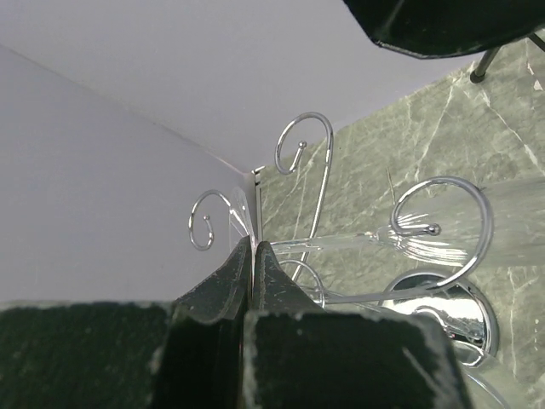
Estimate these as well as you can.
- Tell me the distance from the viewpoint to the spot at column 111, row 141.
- approx. 549 mm
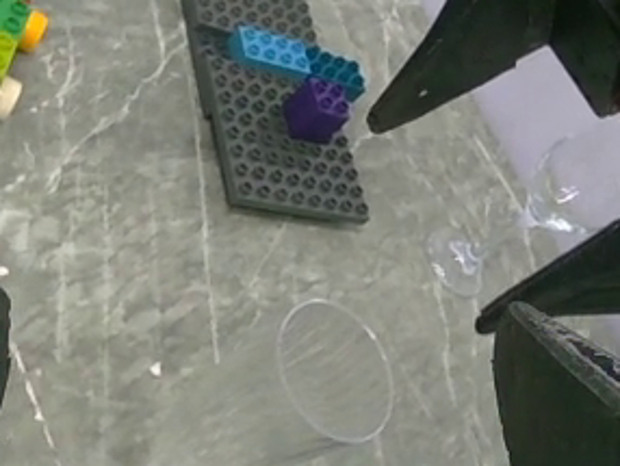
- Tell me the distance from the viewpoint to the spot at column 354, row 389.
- approx. 311 mm
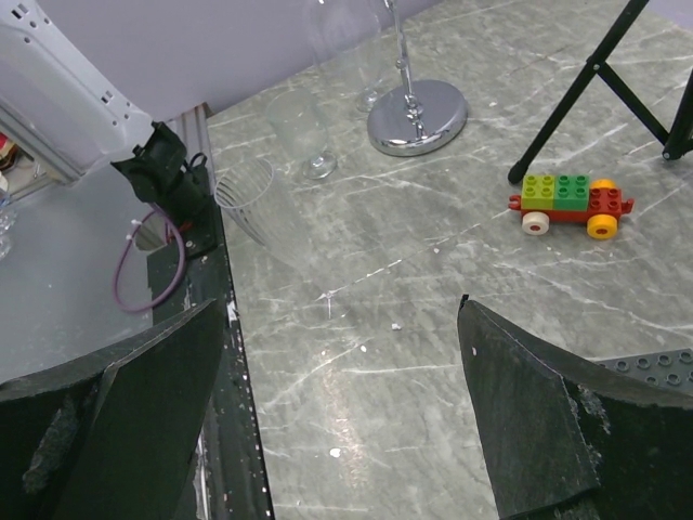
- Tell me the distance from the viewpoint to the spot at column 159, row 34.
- approx. 742 mm
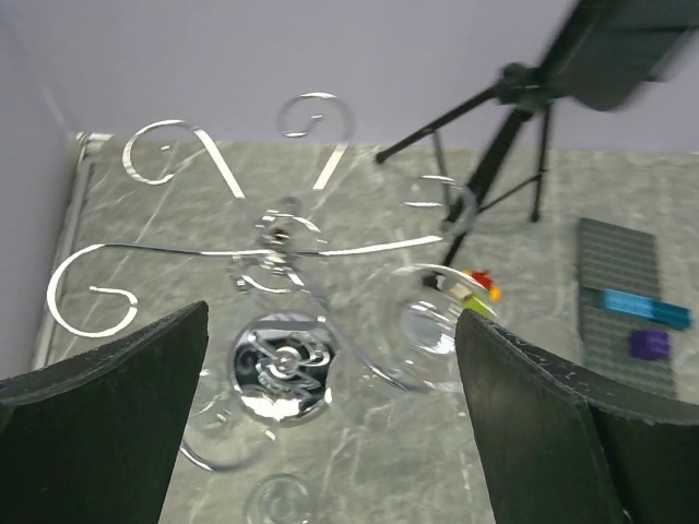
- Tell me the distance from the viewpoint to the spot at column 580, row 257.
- approx. 670 mm
